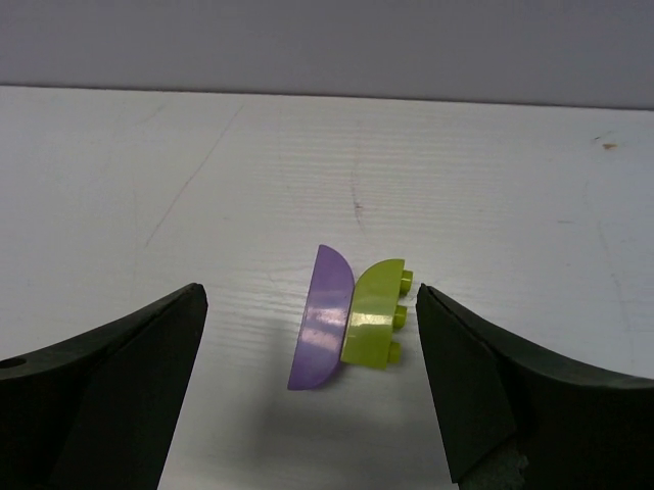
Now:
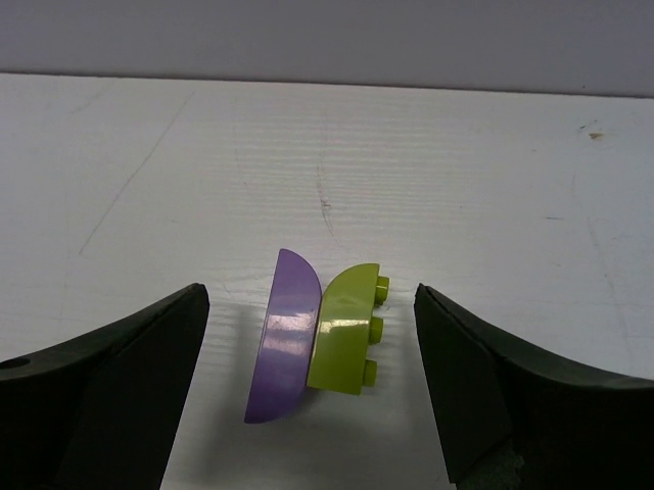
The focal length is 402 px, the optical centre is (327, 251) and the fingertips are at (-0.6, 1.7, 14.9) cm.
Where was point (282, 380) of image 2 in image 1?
[319, 355]
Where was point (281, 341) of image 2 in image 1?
[319, 323]
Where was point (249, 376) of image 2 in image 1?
[291, 352]
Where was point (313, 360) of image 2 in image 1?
[345, 340]
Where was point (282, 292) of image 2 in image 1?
[320, 282]
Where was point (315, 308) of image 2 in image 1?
[348, 296]
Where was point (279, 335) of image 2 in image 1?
[317, 318]
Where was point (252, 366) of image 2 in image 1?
[294, 345]
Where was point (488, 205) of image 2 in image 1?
[506, 209]
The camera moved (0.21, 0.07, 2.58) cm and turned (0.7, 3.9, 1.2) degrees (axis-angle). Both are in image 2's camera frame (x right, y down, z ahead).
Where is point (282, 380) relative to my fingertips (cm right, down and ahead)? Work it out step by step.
Same point in image 1: (319, 355)
Lens distortion: small
With the camera's turn undone = (319, 355) rotated by (-0.7, -3.9, -1.2) degrees = (294, 361)
Shift in y = 361 − 380 = -19 px
Pixels from centre = 361 − 251 = 110 px
Depth = (focal length × move down − pixels from centre × move ahead) / shift = (402 × 0.07 − 110 × 2.58) / (-19) = (28.14 − 283.8) / (-19) = -255.66 / (-19) = 13.5 cm
Right of the camera = (x − centre x) × depth / focal length = (282 − 327) × 13.5 / 402 = -1.5 cm
Down from the camera = (y − centre y) × depth / focal length = (380 − 251) × 13.5 / 402 = 4.3 cm
Offset = (right, down, depth) − fingertips = (-1.5, 4.3, 13.5) − (-0.6, 1.7, 14.9) = (-0.9, 2.6, -1.4) cm
Between the fingers? maybe
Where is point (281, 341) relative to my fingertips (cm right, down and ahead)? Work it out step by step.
Same point in image 1: (319, 323)
Lens distortion: small
With the camera's turn undone = (319, 323) rotated by (-0.7, -3.9, -1.2) degrees = (293, 329)
Shift in x = 293 − 281 = 12 px
Pixels from centre = 293 − 327 = -34 px
Depth = (focal length × move right − pixels from centre × move ahead) / shift = (402 × 0.21 − (-34) × 2.58) / 12 = (84.42 − (-87.72)) / 12 = 172.14 / 12 = 14.3 cm
Right of the camera = (x − centre x) × depth / focal length = (281 − 327) × 14.3 / 402 = -1.6 cm
Down from the camera = (y − centre y) × depth / focal length = (341 − 251) × 14.3 / 402 = 3.2 cm
Offset = (right, down, depth) − fingertips = (-1.6, 3.2, 14.3) − (-0.6, 1.7, 14.9) = (-1.0, 1.5, -0.6) cm
Between the fingers? yes
